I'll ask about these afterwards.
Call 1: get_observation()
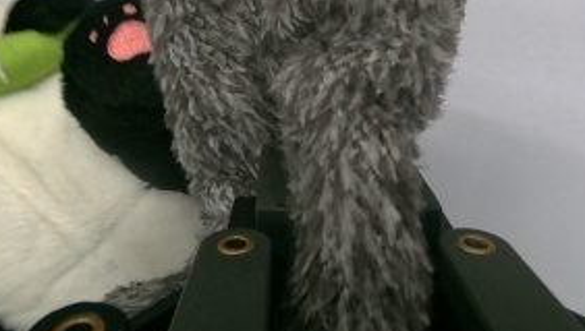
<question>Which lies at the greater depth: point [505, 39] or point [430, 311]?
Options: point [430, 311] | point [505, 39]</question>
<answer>point [505, 39]</answer>
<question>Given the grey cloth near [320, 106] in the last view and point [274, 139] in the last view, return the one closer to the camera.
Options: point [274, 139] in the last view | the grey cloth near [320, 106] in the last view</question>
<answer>the grey cloth near [320, 106] in the last view</answer>
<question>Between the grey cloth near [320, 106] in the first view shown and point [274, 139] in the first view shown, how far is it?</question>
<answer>2.5 cm</answer>
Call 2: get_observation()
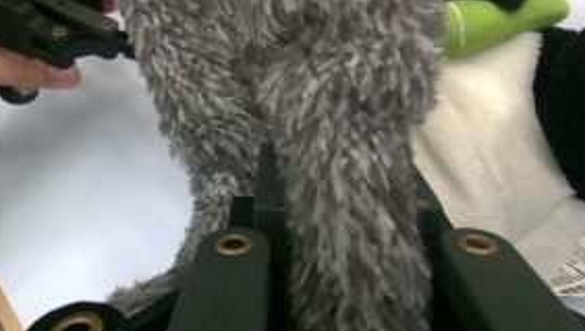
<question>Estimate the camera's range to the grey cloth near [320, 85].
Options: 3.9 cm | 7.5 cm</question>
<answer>7.5 cm</answer>
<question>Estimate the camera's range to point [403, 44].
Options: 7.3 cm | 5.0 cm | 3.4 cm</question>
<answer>7.3 cm</answer>
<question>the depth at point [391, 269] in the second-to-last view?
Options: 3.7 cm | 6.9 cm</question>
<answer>6.9 cm</answer>
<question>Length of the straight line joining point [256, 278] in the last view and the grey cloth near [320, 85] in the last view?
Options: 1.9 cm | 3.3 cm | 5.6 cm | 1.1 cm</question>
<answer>3.3 cm</answer>
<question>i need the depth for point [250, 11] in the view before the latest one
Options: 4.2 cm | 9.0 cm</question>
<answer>9.0 cm</answer>
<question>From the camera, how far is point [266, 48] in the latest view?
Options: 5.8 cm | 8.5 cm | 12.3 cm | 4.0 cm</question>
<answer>8.5 cm</answer>
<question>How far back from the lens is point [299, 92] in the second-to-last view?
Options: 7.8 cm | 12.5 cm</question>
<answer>7.8 cm</answer>
